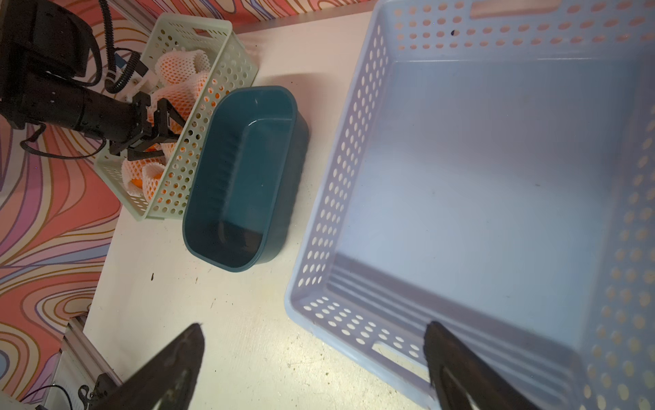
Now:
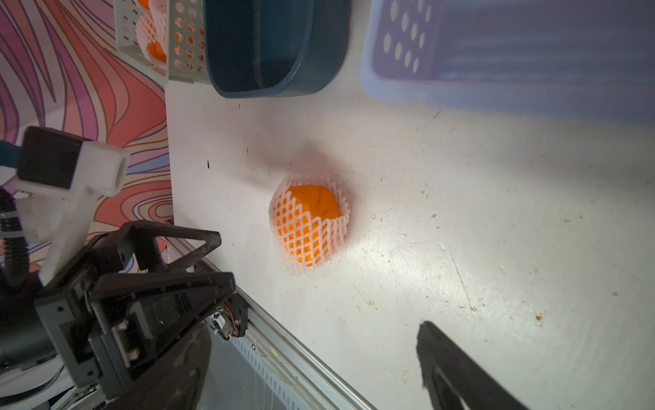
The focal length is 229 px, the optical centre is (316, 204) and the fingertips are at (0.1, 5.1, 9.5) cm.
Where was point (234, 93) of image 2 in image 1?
[200, 255]
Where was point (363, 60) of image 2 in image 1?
[285, 294]
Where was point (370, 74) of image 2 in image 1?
[289, 303]
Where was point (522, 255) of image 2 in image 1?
out of view
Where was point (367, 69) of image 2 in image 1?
[288, 300]
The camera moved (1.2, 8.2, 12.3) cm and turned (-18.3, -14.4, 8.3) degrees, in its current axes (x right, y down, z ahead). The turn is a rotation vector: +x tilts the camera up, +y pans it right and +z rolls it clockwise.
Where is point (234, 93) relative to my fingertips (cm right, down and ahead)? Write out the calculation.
Same point in image 1: (200, 255)
Lens distortion: small, but non-square pixels can throw off triangulation
Estimated depth ≈ 23.7 cm
Right of the camera ≈ -8.5 cm
Down from the camera ≈ -10.7 cm
Offset = (right, down, depth) - fingertips = (-8.5, -10.7, 23.7) - (0.1, 5.1, 9.5) = (-8.6, -15.8, 14.2) cm
If I closed now, would that point be between the fingertips? no
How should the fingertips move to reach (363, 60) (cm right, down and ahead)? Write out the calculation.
Same point in image 1: (285, 294)
Lens distortion: small, but non-square pixels can throw off triangulation
Estimated depth ≈ 12.8 cm
Right of the camera ≈ 2.6 cm
Down from the camera ≈ -7.5 cm
Offset = (right, down, depth) - fingertips = (2.6, -7.5, 12.8) - (0.1, 5.1, 9.5) = (2.5, -12.6, 3.3) cm
If I closed now, would that point be between the fingertips? no
